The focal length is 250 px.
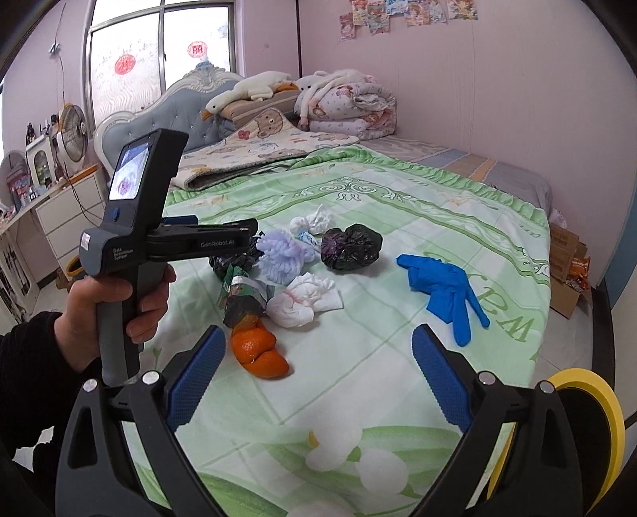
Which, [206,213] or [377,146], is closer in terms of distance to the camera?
[206,213]

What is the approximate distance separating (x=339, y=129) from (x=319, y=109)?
201 millimetres

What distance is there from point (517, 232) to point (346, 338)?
489 mm

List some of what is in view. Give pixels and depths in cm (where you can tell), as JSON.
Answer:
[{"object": "white tissue wad", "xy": [303, 300], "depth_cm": 26.1}, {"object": "orange peel", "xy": [259, 352], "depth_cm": 20.3}, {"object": "yellow-rimmed bin", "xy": [589, 414]}]

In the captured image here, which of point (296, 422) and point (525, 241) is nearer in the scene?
point (296, 422)

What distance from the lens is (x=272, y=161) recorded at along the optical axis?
86.2 cm

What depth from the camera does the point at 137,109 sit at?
1307 millimetres

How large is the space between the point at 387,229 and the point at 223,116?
5.415ft

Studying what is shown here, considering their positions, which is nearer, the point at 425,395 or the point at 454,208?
the point at 425,395

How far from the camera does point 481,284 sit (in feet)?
1.001

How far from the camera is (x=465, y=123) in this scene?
1.220 metres

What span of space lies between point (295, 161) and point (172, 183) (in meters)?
0.482

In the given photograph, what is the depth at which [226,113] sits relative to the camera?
142.8 centimetres

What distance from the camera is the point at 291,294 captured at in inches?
10.43

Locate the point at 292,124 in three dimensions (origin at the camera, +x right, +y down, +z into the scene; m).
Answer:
(-0.196, -0.935, 1.523)

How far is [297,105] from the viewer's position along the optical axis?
1.520 metres

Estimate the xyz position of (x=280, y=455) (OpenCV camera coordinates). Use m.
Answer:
(-0.031, 0.154, 0.143)

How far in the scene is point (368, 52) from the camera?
1432 millimetres
